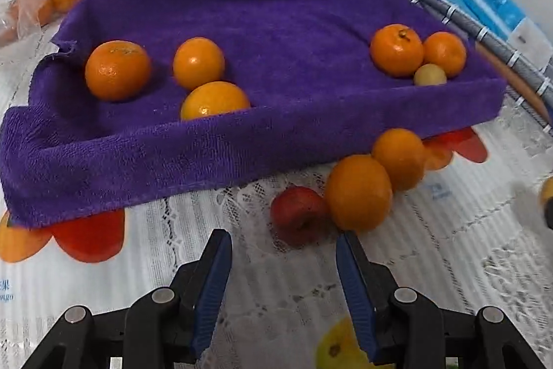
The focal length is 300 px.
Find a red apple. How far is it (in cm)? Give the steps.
Location: (300, 216)
Opposite edges: (271, 225), (327, 206)
Apparent size = sqrt((327 - 271)^2 + (225 - 206)^2) = 59 px
Physical size ≈ 2.5 cm
Distance from the camera = focal length * physical size / apparent size = 300 * 2.5 / 59 = 12.7 cm
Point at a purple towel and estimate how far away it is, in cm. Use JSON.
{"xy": [279, 16], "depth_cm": 26.7}
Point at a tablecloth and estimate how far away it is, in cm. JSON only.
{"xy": [42, 312], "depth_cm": 8.9}
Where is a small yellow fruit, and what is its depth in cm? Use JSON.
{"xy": [430, 75], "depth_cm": 20.1}
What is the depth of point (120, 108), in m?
0.164
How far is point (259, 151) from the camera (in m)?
0.137
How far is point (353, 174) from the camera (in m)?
0.129
